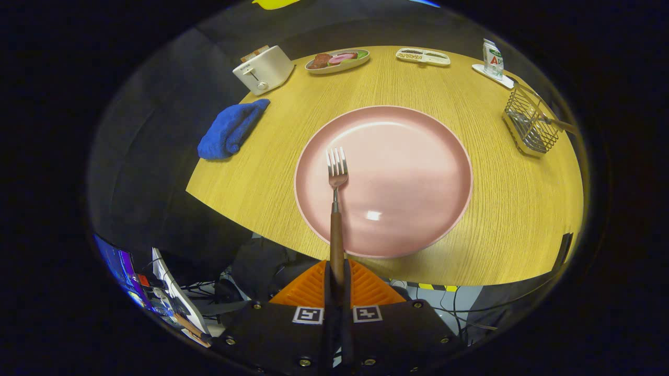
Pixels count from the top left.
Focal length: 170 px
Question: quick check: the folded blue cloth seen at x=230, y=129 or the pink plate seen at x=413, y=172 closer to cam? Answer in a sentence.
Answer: Pretty sure it's the pink plate.

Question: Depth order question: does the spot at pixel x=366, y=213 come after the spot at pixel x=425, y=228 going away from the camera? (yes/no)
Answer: Yes.

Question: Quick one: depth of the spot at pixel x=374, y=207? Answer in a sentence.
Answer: Its depth is about 7 inches.

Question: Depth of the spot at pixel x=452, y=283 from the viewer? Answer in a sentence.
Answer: It's roughly 5 inches from the lens.

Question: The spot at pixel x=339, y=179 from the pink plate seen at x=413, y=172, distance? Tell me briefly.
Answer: Roughly 3 inches in a straight line.

